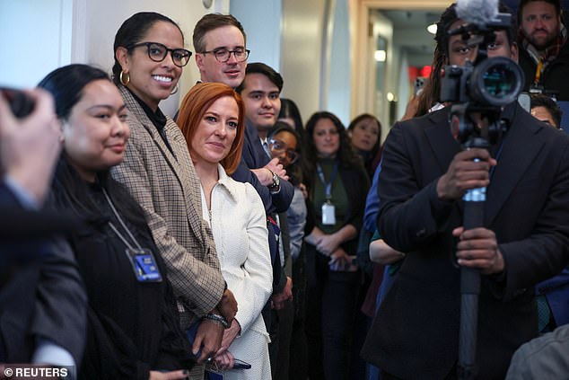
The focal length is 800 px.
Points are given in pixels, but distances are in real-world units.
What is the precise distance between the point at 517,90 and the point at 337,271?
3.12m

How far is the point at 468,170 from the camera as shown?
5.64ft

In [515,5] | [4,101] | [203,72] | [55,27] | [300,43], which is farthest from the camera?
[300,43]

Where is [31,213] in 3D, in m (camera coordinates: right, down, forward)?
(-0.26, 0.02, 0.82)

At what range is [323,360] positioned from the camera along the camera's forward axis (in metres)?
4.65

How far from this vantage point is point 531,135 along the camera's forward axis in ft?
6.51

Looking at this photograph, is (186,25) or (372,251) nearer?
(372,251)

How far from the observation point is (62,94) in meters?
1.89

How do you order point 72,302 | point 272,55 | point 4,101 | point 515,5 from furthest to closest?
1. point 272,55
2. point 515,5
3. point 72,302
4. point 4,101

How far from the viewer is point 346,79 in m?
10.1

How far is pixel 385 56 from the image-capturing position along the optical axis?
1288 cm

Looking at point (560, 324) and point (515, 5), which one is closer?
point (560, 324)

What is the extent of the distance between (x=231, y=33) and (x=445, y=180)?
5.81 ft

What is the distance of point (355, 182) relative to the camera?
5.04 meters

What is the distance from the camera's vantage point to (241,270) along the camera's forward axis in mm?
2803

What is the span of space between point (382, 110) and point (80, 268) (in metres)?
11.9

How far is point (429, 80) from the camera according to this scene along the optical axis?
109 inches

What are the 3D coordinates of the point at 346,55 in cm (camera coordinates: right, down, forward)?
(77, -167, 995)

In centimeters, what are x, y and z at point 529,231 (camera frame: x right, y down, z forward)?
(60, 10, 197)

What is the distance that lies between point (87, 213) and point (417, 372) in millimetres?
895

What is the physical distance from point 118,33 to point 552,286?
1794 millimetres

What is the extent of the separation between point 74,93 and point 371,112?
32.7 feet

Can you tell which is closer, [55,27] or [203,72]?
[55,27]
